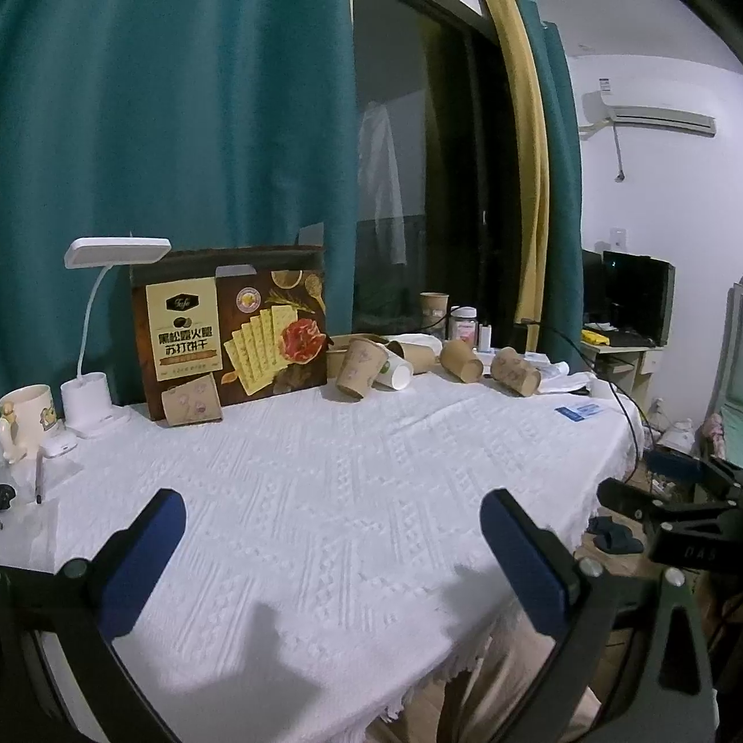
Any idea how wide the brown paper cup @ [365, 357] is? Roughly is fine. 6 cm
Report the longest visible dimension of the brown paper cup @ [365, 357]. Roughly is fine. 10 cm
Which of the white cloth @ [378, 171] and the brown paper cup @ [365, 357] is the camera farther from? the white cloth
